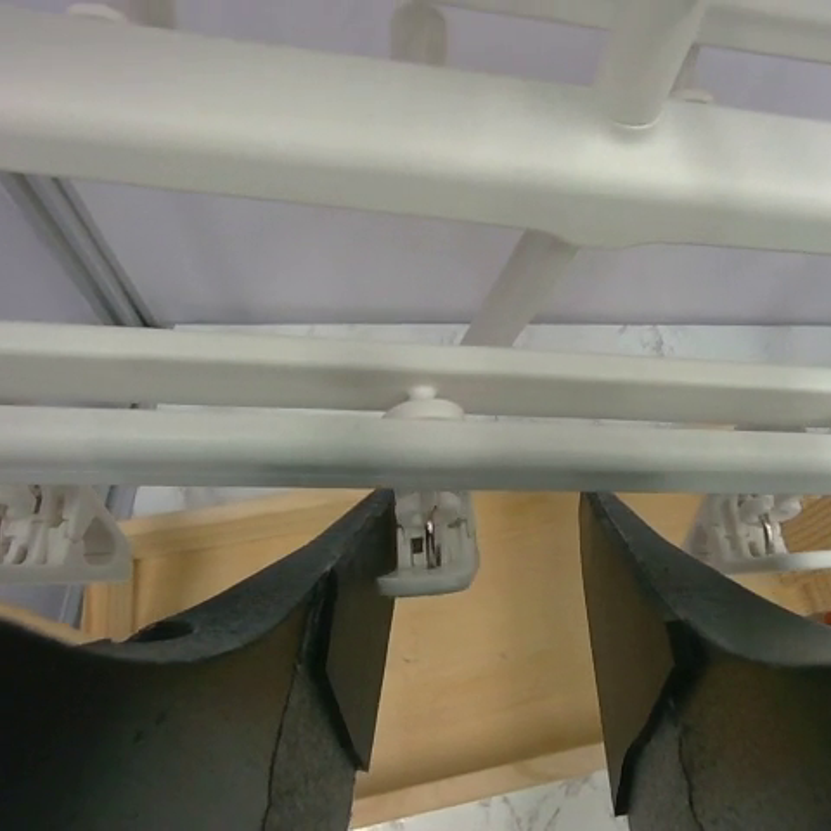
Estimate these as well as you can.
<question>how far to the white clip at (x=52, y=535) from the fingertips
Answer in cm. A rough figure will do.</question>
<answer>8</answer>
